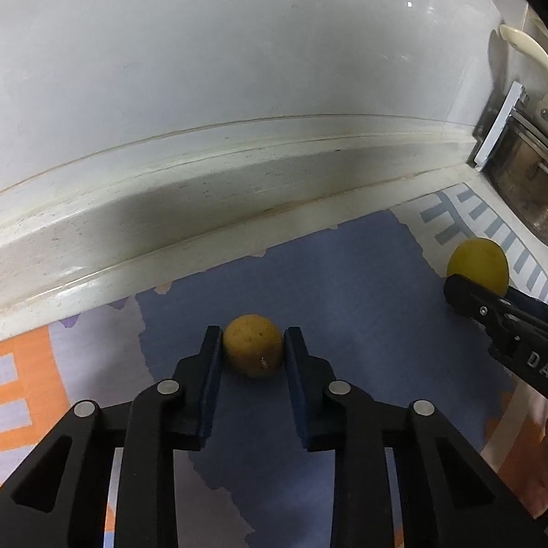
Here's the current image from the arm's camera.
Operator: In terms of distance to the camera, which is greater: the small brown-yellow round fruit at (252, 340) or the yellow-green fruit at (479, 259)?
Robot: The yellow-green fruit.
Operator: The small brown-yellow round fruit at (252, 340) width?
Robot: 24 millimeters.
